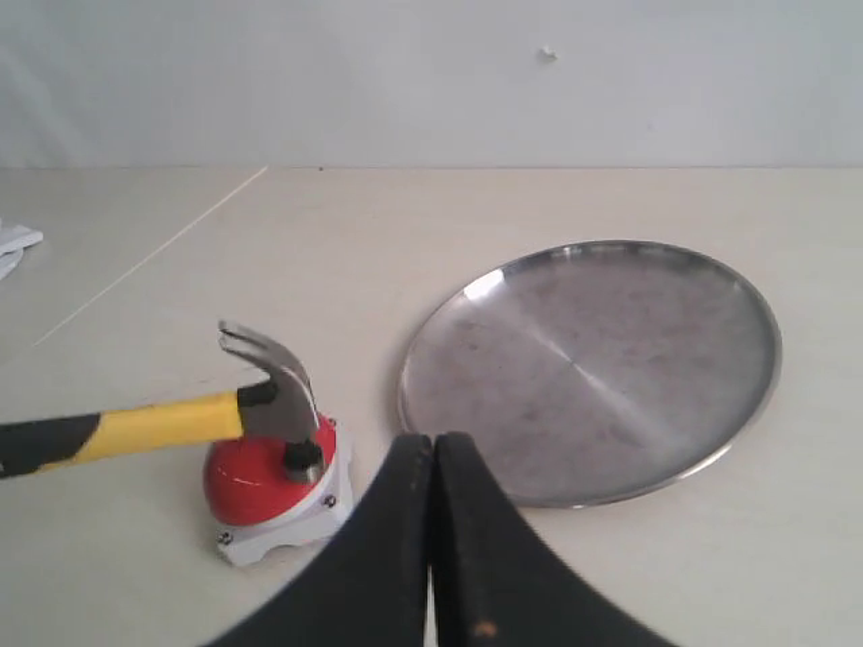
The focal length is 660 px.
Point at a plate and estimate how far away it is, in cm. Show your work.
Position in the image: (593, 356)
Edge pixels: (401, 374), (777, 374)
Size in the image = 777 - 401 = 376 px
Actual size ~ 25.6 cm
Depth = focal length * actual size / size in the image = 660 * 25.6 / 376 = 44.9 cm
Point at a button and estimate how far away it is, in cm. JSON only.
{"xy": [250, 487], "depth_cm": 39.2}
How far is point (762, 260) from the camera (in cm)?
48.9
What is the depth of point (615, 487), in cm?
37.7
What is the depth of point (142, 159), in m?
1.18
